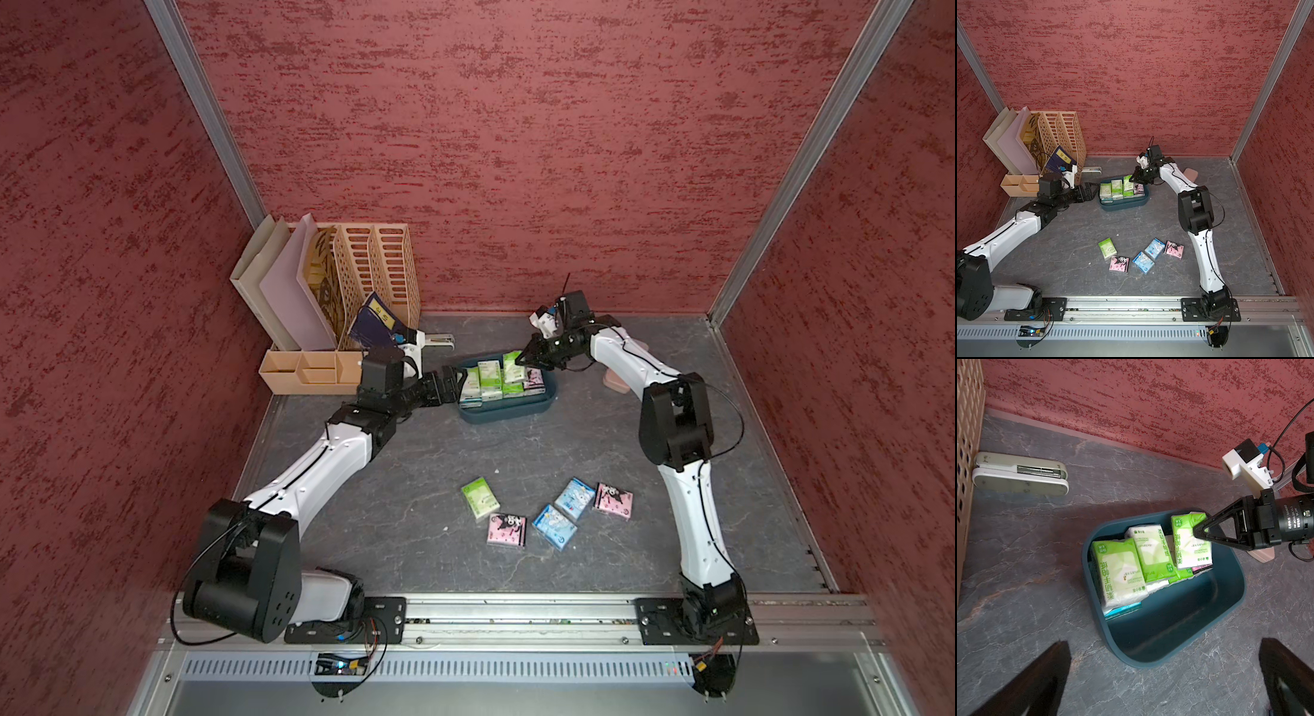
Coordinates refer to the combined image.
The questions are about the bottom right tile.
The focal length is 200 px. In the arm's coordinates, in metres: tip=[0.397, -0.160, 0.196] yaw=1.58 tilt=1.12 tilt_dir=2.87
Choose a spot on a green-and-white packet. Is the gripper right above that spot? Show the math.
Green-and-white packet: at (1191, 544)
Spot straight below the gripper: (1086, 666)
Error right in the image ≈ 0.110 m
Error up in the image ≈ 0.147 m
Image right, in the arm's axes = (cos(yaw), sin(yaw)) = (cos(1.58), sin(1.58)) = (-0.009, 1.000)
Image up, in the arm's axes = (-sin(yaw), cos(yaw)) = (-1.000, -0.009)
Move = error right * image right + error up * image up = 0.110 * (-0.009, 1.000) + 0.147 * (-1.000, -0.009) = (-0.148, 0.109) m
New position = tip + move = (0.397, -0.160) + (-0.148, 0.109) = (0.249, -0.051) m
Length of the move = sqrt((-0.148)^2 + 0.109^2) = 0.184 m
Lined up (within 0.02 m)? 0.184 >= 0.02, so no
